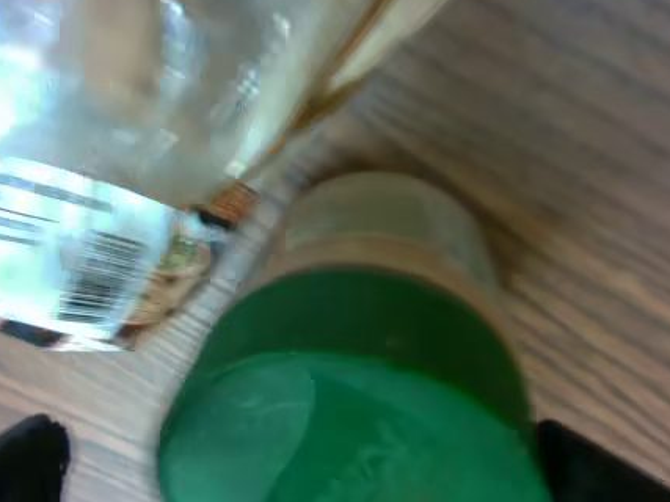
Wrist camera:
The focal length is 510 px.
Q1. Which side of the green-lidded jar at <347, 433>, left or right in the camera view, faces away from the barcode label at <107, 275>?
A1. Right

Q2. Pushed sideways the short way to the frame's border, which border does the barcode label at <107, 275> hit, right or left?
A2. Left

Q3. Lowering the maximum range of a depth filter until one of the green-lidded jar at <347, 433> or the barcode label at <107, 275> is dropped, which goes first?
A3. The barcode label

